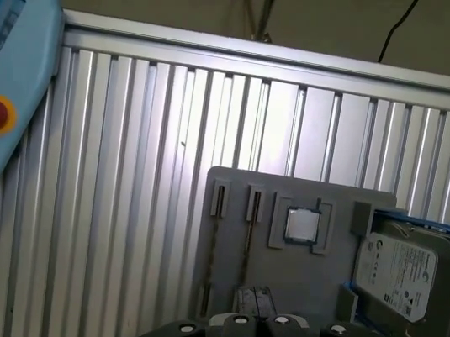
**Question:** Any idea how wide the processor chip at pixel (301, 226) is (mm)? Roughly is fine.
**Answer:** Just about 34 mm.

**Question:** the processor chip at pixel (301, 226) vs the hard drive at pixel (410, 282), which is further away
**Answer:** The processor chip, by depth.

**Question:** how far is it the gray tray at pixel (296, 277) to the hard drive at pixel (410, 282)
Answer in mm. Roughly is fine.
**Answer:** approx 122 mm

